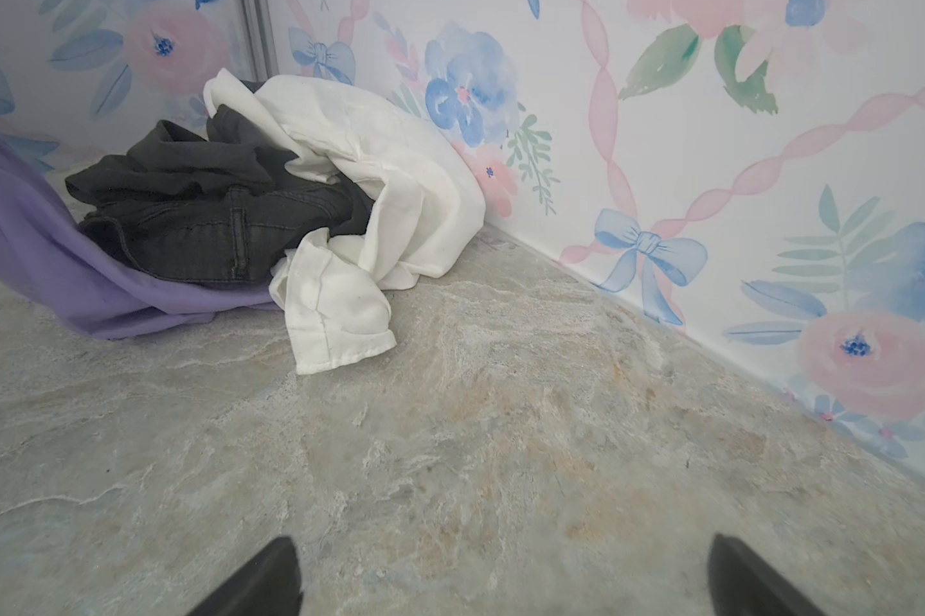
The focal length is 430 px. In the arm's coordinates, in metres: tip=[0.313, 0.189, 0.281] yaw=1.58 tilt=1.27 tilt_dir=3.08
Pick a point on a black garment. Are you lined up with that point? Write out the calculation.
Black garment: pixel (202, 205)
Going straight down, the gripper lands: below the picture
Offset right in the picture ≈ -0.250 m
Offset up in the picture ≈ 0.331 m
Picture right, in the arm's axes = (cos(yaw), sin(yaw)) = (cos(1.58), sin(1.58)) = (-0.009, 1.000)
Picture up, in the arm's axes = (-sin(yaw), cos(yaw)) = (-1.000, -0.009)
Move = offset right · picture right + offset up · picture up = -0.250 · (-0.009, 1.000) + 0.331 · (-1.000, -0.009) = (-0.329, -0.253) m
Target = tip + move = (0.313, 0.189) + (-0.329, -0.253) = (-0.016, -0.064) m
Length of the move = √((-0.329)² + (-0.253)²) = 0.415 m
Lined up (within 0.02 m)? 0.415 ≥ 0.02, so no
